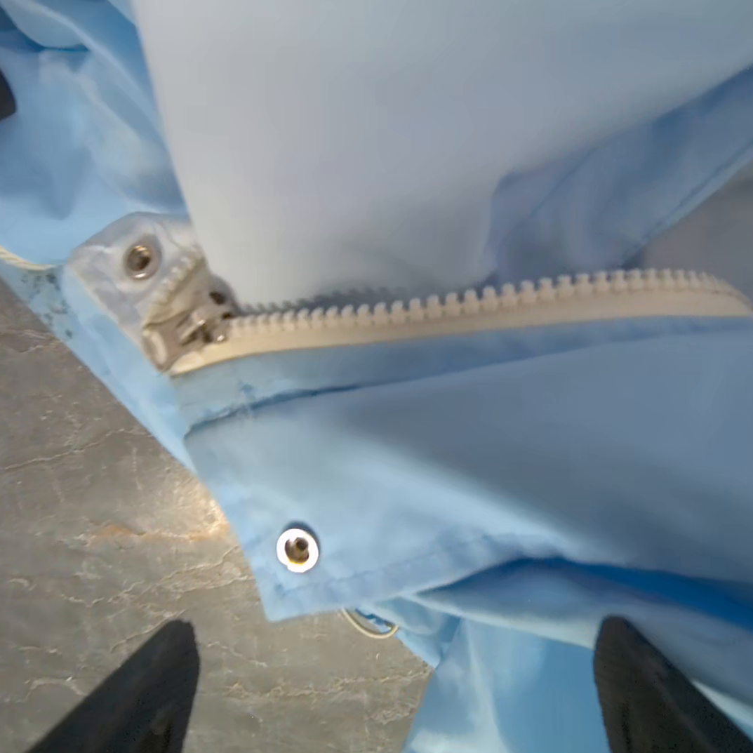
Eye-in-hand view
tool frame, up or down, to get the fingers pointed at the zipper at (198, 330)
Go up.
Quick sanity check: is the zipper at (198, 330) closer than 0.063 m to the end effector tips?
no
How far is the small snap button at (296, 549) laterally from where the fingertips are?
0.023 m left.
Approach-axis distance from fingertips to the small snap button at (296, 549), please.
0.025 m along the approach axis.
